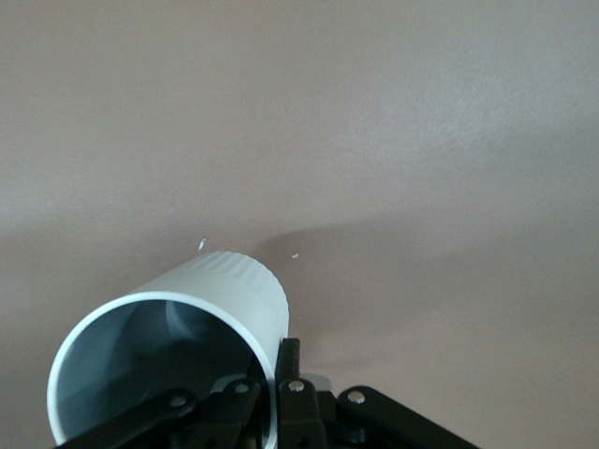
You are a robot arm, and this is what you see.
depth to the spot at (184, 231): 26.9cm.
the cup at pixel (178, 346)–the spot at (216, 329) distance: 2.4cm.
